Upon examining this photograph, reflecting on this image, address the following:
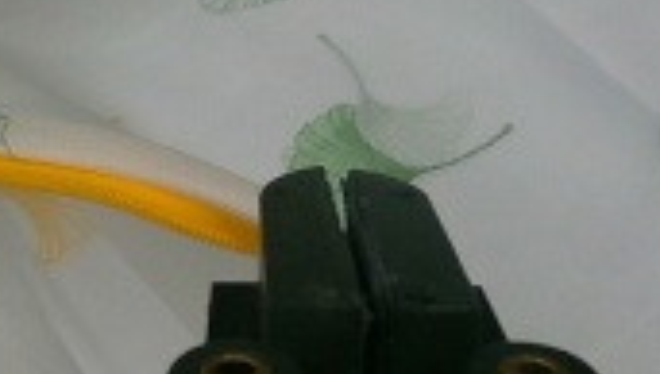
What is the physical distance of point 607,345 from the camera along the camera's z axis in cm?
20.1

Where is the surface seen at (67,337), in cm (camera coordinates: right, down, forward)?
(-6.7, 3.8, 20.8)

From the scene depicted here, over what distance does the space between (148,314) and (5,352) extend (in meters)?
0.037

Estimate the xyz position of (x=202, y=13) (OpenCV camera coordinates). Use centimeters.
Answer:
(-4.2, -5.6, 27.0)

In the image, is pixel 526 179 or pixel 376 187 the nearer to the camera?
pixel 376 187

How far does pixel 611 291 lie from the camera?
20.8 cm

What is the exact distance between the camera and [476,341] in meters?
0.082

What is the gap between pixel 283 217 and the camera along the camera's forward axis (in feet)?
0.329

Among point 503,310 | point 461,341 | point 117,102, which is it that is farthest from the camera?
point 117,102

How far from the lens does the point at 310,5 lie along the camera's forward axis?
269mm

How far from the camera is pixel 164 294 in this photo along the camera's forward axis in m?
0.214

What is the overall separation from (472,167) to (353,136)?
3.4cm

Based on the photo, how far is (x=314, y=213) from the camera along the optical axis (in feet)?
0.331

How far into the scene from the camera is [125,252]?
221mm

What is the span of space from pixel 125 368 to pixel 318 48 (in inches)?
4.48

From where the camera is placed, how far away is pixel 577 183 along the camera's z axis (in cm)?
22.6

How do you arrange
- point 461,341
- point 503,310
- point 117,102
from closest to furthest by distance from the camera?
point 461,341
point 503,310
point 117,102

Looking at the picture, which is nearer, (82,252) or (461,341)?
(461,341)

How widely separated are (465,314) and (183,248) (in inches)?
5.88

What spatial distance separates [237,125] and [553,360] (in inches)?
6.94

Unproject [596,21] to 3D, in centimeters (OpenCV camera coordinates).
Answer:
(7.9, -5.0, 25.8)

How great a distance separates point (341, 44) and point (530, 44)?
0.184ft

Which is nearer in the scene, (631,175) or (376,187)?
(376,187)
